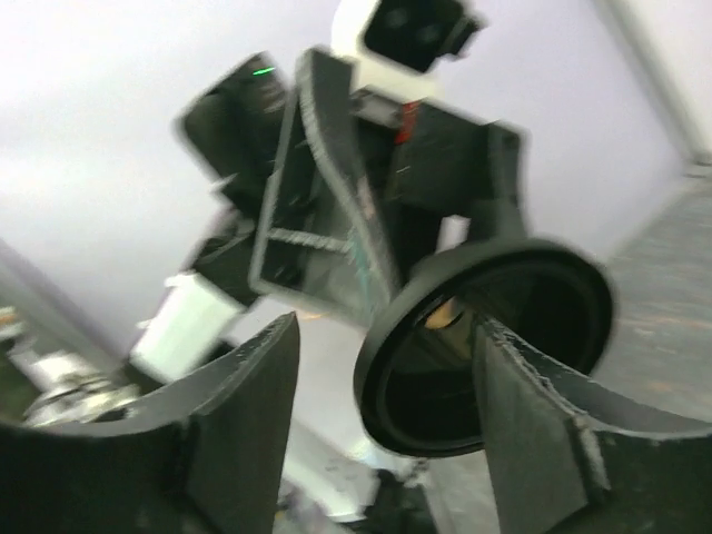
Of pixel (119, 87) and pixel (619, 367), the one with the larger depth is pixel (119, 87).
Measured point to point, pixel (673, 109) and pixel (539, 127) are 24.2 centimetres apart.
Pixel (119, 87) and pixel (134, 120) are 4.8 centimetres apart.
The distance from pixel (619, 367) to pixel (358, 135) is 55.1 centimetres.
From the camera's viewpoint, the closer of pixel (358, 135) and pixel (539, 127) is pixel (358, 135).
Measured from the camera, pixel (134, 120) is 72.7 centimetres away.
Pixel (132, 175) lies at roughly 75.1 centimetres from the camera.
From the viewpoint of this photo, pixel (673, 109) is 80.8 centimetres away.
